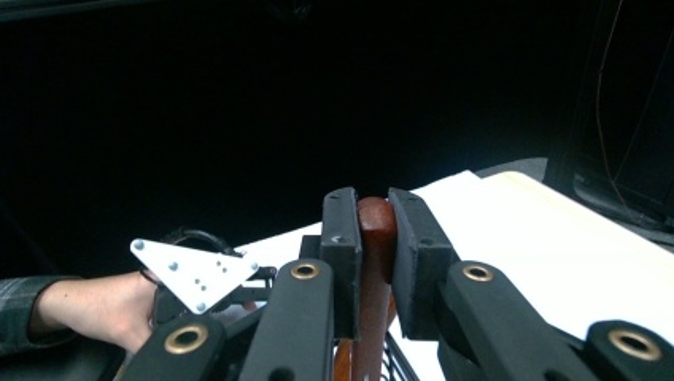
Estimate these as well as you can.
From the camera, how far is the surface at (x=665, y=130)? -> 114.4cm
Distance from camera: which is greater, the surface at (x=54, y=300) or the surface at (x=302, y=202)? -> The surface at (x=302, y=202)
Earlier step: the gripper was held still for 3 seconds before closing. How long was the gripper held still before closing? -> 3 seconds
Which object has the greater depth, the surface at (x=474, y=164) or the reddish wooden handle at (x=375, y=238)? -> The surface at (x=474, y=164)
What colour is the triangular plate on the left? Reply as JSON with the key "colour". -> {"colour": "white"}
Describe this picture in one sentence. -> A black two-jawed gripper holds a reddish-brown wooden piece upright over a white surface, while a person's hand at the left is next to a white triangular plate, against a very dark background.
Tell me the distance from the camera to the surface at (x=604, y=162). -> 131.9cm
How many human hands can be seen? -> There is one human hand in view.
